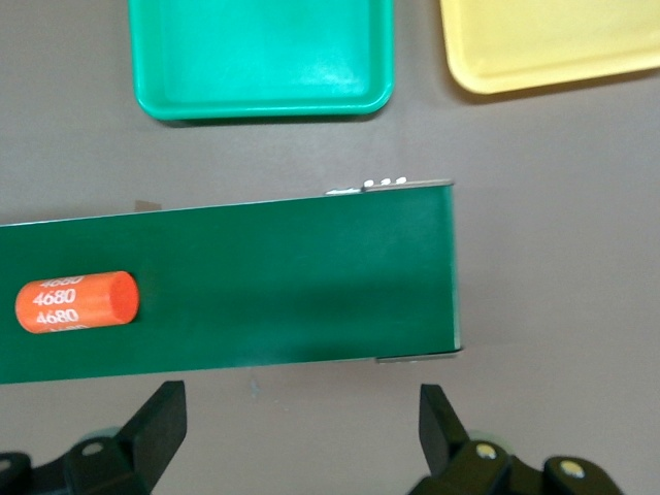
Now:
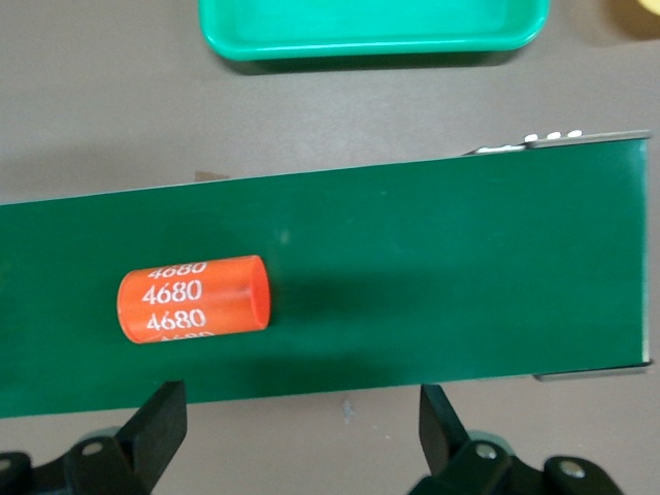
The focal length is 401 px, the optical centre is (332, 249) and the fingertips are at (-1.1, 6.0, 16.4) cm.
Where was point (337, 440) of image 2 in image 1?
[246, 411]
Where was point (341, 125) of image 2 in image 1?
[246, 166]
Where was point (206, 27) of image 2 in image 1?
[138, 95]
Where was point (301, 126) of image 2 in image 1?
[216, 167]
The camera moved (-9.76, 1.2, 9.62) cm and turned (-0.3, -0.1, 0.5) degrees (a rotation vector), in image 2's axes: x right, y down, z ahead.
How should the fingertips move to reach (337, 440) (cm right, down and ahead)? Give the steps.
Same point in image 1: (246, 411)
Lens distortion: small
Corrected for the turn = (246, 411) rotated by (0.3, 0.1, -0.5) degrees = (248, 409)
Parallax in x = 248 − 337 = -89 px
Pixels from centre = 248 − 332 = -84 px
Depth = (focal length × move right − pixels from centre × move ahead) / parallax = (401 × (-9.76) − (-84) × 9.62) / (-89) = (-3913.76 − (-808.08)) / (-89) = -3105.68 / (-89) = 34.9 cm
Right of the camera ≈ 0.4 cm
Down from the camera ≈ 16.8 cm
Offset = (right, down, depth) − fingertips = (0.4, 16.8, 34.9) − (-1.1, 6.0, 16.4) = (1.5, 10.8, 18.5) cm
Would closing now pinch that exact spot? no
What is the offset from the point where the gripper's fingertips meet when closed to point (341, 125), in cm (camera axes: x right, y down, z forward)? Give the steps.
Same point in image 1: (246, 166)
Lens distortion: small
Corrected for the turn = (246, 166) rotated by (0.3, 0.1, -0.5) degrees = (246, 165)
Parallax in x = 246 − 341 = -95 px
Pixels from centre = 246 − 332 = -86 px
Depth = (focal length × move right − pixels from centre × move ahead) / parallax = (401 × (-9.76) − (-86) × 9.62) / (-95) = (-3913.76 − (-827.32)) / (-95) = -3086.44 / (-95) = 32.5 cm
Right of the camera = (x − centre x) × depth / focal length = (341 − 332) × 32.5 / 401 = 0.7 cm
Down from the camera = (y − centre y) × depth / focal length = (125 − 249) × 32.5 / 401 = -10.0 cm
Offset = (right, down, depth) − fingertips = (0.7, -10.0, 32.5) − (-1.1, 6.0, 16.4) = (1.8, -16.0, 16.1) cm
Would closing now pinch that exact spot? no
